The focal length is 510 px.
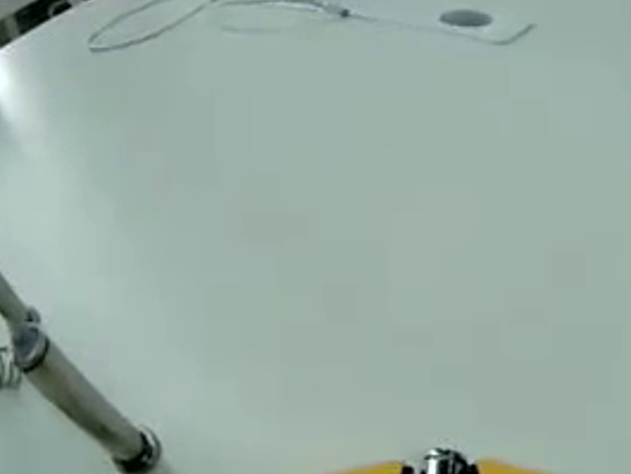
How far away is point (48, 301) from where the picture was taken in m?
0.199

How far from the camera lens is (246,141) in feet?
0.850

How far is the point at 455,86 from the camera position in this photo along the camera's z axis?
0.869ft

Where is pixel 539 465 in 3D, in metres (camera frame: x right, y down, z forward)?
(0.056, 0.062, 0.113)

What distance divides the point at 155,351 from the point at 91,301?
4.7 centimetres

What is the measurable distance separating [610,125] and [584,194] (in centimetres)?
6.3

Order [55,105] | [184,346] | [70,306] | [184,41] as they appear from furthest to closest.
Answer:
[184,41], [55,105], [70,306], [184,346]

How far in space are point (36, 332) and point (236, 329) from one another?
0.252 feet

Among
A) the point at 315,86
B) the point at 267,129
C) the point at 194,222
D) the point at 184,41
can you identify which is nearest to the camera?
the point at 194,222

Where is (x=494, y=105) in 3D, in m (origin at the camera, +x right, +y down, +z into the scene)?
(0.092, -0.070, 0.244)

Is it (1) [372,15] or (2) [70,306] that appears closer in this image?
(2) [70,306]

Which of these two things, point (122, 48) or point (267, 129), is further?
point (122, 48)

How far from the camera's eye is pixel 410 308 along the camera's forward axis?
16.1 centimetres

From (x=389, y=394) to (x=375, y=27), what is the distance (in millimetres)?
299

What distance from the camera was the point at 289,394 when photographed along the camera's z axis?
146mm

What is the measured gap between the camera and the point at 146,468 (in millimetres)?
135

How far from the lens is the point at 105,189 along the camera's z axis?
0.254m

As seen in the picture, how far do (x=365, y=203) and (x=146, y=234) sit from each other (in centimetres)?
9.9

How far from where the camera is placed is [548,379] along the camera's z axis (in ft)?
0.426

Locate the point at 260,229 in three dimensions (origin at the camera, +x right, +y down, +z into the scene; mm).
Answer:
(-23, -3, 204)

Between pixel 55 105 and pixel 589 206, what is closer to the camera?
pixel 589 206

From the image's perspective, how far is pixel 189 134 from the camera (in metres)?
0.277

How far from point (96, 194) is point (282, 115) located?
0.111 meters
